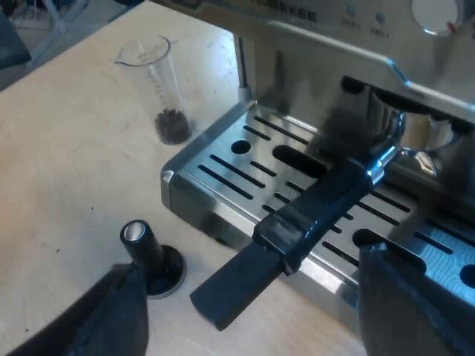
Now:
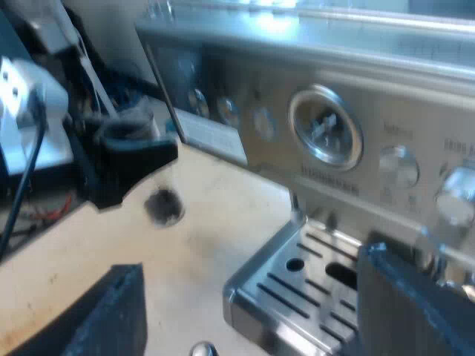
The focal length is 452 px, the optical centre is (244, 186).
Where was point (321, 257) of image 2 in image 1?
[269, 140]
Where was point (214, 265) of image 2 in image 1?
[154, 152]
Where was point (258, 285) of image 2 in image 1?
[200, 166]
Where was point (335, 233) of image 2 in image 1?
[286, 117]
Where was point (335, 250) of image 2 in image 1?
[286, 134]
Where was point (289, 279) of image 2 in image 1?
[233, 161]
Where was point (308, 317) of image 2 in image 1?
[251, 198]
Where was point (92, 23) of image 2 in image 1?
out of view
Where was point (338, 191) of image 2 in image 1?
[291, 22]
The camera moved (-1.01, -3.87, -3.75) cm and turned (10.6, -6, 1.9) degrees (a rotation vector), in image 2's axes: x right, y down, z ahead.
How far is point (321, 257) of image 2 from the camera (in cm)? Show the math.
In image 1: (269, 140)
Lens distortion: small
Without the rotation = (269, 140) rotated by (-10.6, 6, -1.9) degrees = (317, 222)
Shift in y = 222 - 257 = -35 px
Pixels from centre = 222 - 186 = 36 px
Depth = (focal length * move down - pixels from centre * move ahead) / shift = (452 * (-3.87) - 36 * (-3.75)) / (-35) = (-1749.24 - (-135)) / (-35) = -1614.24 / (-35) = 46.1 cm
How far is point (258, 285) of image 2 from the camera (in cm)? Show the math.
In image 1: (200, 166)
Lens distortion: small
Without the rotation = (200, 166) rotated by (-10.6, 6, -1.9) degrees = (248, 251)
Shift in y = 251 - 285 = -34 px
Pixels from centre = 251 - 186 = 65 px
Depth = (focal length * move down - pixels from centre * move ahead) / shift = (452 * (-3.87) - 65 * (-3.75)) / (-34) = (-1749.24 - (-243.75)) / (-34) = -1505.49 / (-34) = 44.3 cm
